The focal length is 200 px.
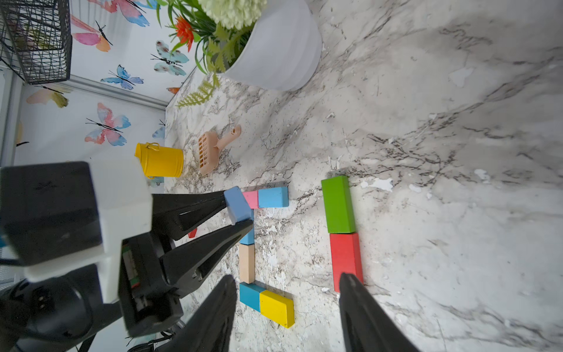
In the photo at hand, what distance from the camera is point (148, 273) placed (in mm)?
123

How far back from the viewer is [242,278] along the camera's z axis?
35.1 cm

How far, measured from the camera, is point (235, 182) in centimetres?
41.2

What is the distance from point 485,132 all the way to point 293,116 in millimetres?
214

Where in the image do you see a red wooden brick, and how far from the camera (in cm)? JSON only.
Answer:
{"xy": [346, 259], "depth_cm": 21.6}

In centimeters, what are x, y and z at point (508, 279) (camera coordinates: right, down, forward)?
(16.5, 7.2, 14.4)

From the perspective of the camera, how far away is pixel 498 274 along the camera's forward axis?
0.147 metres

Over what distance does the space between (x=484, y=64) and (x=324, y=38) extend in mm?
179

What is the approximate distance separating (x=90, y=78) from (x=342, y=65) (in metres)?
0.891

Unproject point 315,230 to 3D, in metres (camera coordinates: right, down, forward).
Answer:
(0.044, 0.069, 0.265)

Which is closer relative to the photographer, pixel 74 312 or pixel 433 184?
pixel 74 312

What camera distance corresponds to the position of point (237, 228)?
0.519ft

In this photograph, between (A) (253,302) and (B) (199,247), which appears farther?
(A) (253,302)

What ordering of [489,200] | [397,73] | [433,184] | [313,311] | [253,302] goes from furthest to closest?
[253,302], [313,311], [397,73], [433,184], [489,200]

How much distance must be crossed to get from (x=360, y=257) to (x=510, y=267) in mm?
111

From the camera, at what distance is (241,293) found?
0.352m

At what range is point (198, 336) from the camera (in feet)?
0.203

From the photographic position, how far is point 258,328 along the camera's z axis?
1.108ft
